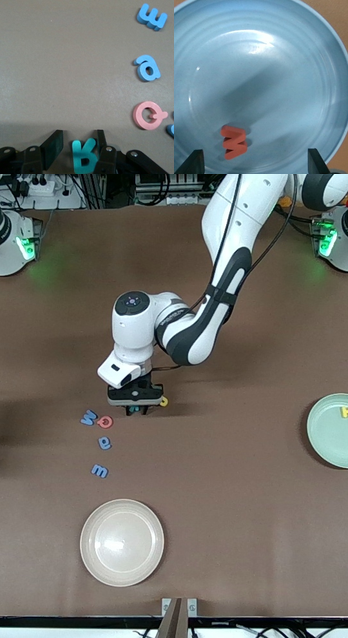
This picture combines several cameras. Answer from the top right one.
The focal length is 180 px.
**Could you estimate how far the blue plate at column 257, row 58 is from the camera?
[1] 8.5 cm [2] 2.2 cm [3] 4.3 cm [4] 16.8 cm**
4

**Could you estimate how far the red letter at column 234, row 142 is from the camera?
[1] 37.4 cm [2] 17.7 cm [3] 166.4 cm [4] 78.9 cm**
2

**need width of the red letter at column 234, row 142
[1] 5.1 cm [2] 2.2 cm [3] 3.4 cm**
2

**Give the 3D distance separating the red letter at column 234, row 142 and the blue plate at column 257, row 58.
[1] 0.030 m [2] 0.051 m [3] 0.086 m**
3

